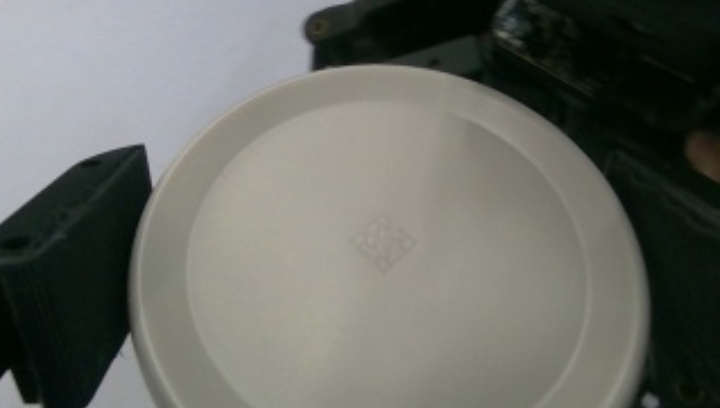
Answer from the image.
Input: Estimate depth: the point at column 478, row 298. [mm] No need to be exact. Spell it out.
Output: Seventy-eight millimetres
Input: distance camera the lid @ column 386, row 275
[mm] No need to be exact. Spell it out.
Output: Eighty millimetres
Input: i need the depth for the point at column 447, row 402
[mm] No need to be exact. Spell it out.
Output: Seventy-one millimetres
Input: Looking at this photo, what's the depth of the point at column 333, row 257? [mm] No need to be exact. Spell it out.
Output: Eighty-one millimetres
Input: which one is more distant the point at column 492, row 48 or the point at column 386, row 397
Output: The point at column 492, row 48
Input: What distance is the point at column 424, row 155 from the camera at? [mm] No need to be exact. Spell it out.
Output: Eighty-eight millimetres
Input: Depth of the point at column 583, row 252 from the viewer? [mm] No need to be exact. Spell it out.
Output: Eighty millimetres
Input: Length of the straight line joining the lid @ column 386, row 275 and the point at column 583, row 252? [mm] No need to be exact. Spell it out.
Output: Thirty-two millimetres
